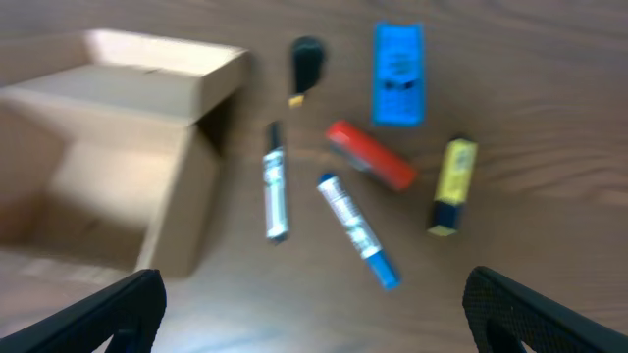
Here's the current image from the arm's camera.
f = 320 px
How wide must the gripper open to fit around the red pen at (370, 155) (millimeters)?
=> About 38 millimeters.
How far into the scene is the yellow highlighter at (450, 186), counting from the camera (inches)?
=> About 13.7 inches.
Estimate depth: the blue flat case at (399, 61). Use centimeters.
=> About 38.4 centimeters.
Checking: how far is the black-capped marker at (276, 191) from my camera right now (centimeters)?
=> About 34.9 centimeters.
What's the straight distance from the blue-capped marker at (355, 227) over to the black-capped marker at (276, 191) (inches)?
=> About 3.7 inches.
